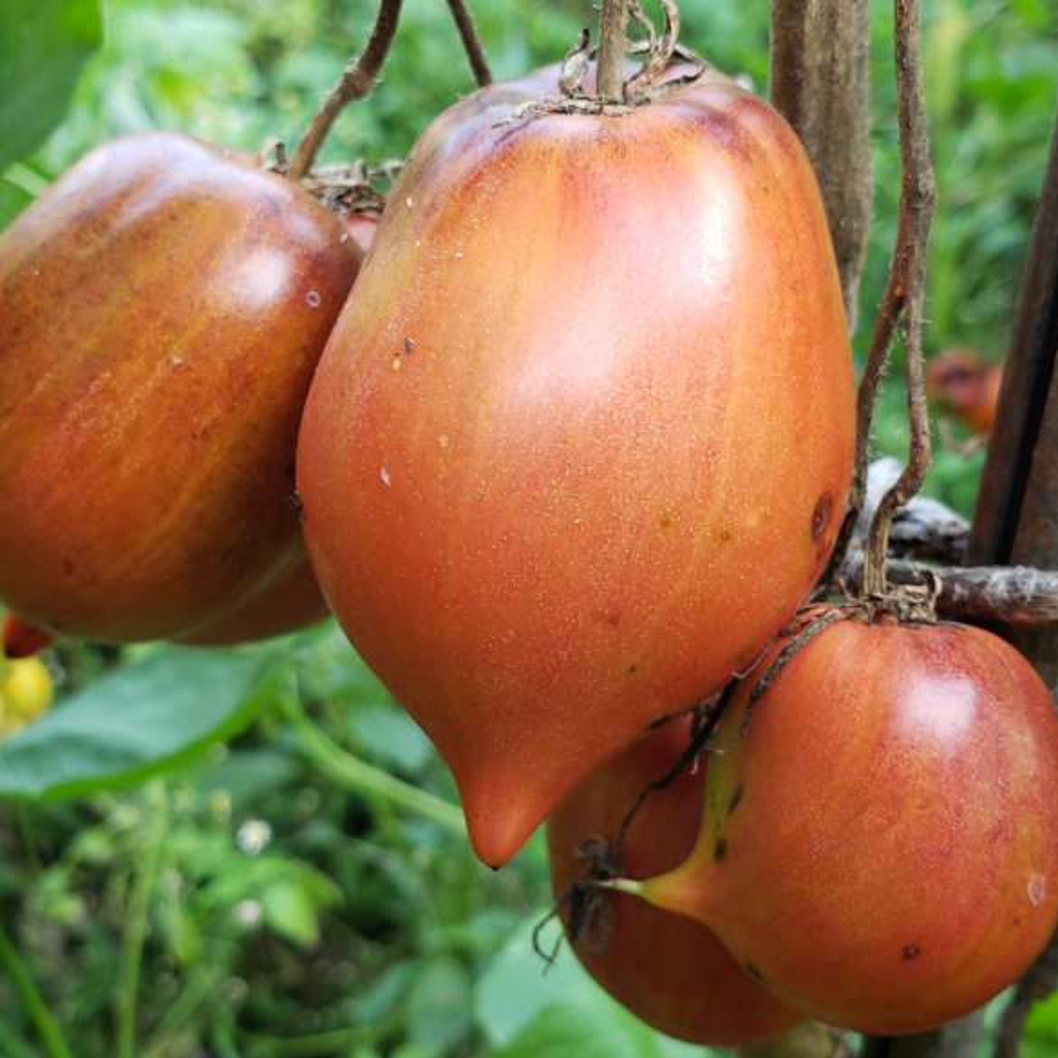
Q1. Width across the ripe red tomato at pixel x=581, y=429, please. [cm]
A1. I'd estimate 6.0cm.

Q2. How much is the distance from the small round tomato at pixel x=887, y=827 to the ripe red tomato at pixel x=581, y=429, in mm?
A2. They're about 62mm apart.

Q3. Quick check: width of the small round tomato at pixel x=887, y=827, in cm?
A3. It's about 5.0cm across.

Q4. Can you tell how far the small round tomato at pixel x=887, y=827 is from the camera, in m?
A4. Depth: 0.199m.

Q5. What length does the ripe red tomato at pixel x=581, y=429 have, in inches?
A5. Roughly 3.5in.

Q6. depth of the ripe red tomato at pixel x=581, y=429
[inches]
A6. About 7.1in.

